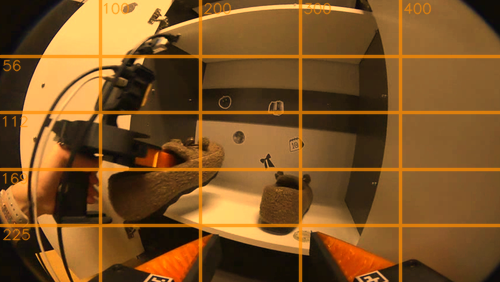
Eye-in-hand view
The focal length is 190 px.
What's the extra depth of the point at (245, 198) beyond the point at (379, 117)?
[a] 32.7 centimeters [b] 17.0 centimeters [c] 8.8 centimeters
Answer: [b]
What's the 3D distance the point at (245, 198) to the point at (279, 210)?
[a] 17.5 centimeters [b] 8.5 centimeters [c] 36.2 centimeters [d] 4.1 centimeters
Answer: [a]
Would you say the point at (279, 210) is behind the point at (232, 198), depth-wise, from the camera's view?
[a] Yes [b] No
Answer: [b]
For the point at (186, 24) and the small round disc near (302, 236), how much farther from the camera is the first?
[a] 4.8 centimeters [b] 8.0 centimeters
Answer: [b]
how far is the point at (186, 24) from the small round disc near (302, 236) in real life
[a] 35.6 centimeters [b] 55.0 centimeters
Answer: [b]
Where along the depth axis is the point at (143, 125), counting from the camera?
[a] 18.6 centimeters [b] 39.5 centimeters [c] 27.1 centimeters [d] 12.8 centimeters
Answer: [b]
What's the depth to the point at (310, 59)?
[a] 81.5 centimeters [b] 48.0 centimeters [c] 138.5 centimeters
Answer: [b]
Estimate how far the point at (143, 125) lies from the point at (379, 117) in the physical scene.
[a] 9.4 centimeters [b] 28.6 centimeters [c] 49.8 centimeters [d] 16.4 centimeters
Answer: [c]
